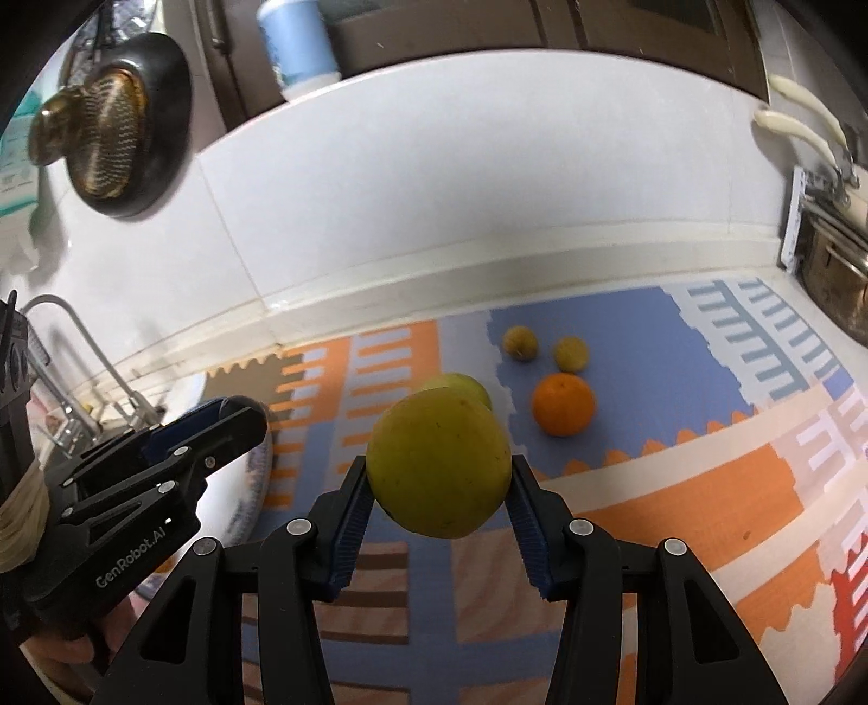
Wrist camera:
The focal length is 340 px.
### If your eyes travel up the frame, which of the yellow fruit near [519, 341] or the yellow-green fruit near [438, 451] is the final one they meet?
the yellow fruit

### If a horizontal line swept down the image from its top edge, which would it touch first, the yellow-green fruit near [438, 451] or the yellow fruit near [519, 341]?
the yellow fruit

